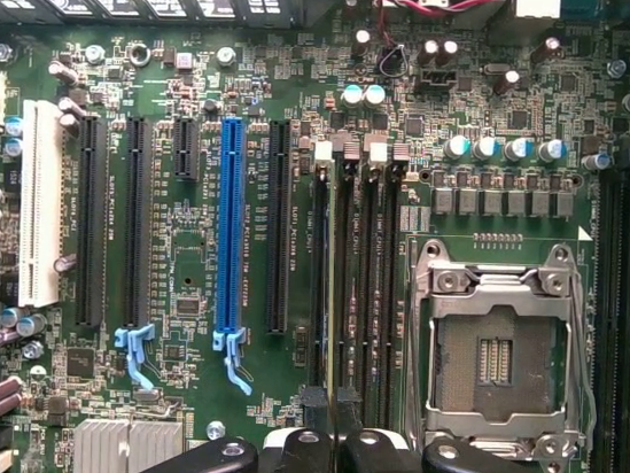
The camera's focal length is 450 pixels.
Query: In this picture, how far from the camera is the processor socket near (498, 348)? Round it.
Result: 8 inches.
Query: Let me check the distance from the processor socket near (498, 348) to the motherboard near (194, 256). Round it.
Result: 5 inches.
Query: In this image, is the spot at (15, 432) over 3 inches away from the camera?
Result: Yes.
Query: Need depth of the motherboard near (194, 256) from the camera. Round it.
Result: 8 inches.
Query: The spot at (410, 62) is how far from the camera? Round it.
Result: 8 inches.
